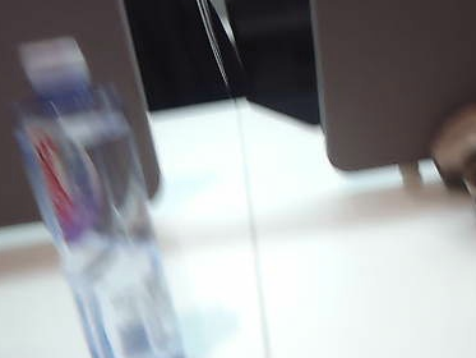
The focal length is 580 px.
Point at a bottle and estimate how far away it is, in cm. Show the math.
Position in the image: (104, 241)
Endpoints: (48, 231), (145, 203)
Size in pixels = √((145 − 48)² + (231 − 203)²) = 101 px
Real size ≈ 6.0 cm
Depth = focal length × real size / size in pixels = 580 × 6.0 / 101 = 34.5 cm
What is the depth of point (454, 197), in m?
0.647
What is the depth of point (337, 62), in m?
0.638
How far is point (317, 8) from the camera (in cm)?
61.4
